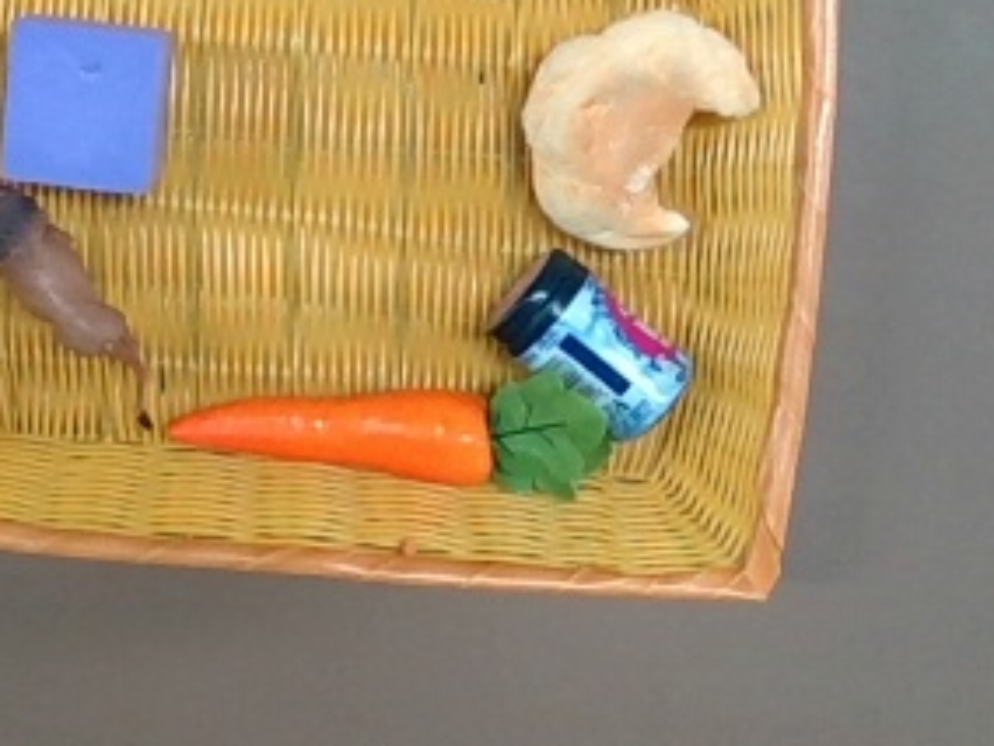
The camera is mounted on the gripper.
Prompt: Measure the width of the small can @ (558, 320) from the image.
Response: 3.8 cm

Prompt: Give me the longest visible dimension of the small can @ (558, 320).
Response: 8.1 cm

